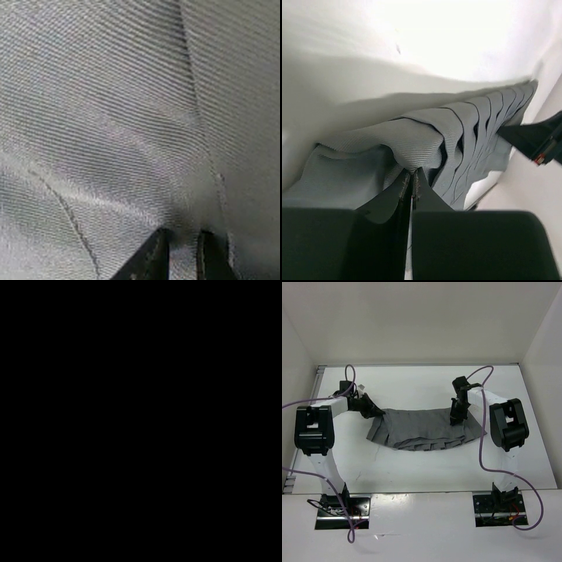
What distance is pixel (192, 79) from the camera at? ~10.8 cm.
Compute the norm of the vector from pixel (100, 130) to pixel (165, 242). ~3.4 cm.
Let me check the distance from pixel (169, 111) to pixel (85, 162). ~2.7 cm.
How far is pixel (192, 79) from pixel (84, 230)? ~6.0 cm.
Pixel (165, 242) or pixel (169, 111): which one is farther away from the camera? Pixel (165, 242).
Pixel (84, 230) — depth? ~14.9 cm.
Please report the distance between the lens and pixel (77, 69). ~11.3 cm.
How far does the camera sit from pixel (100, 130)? ~12.3 cm.
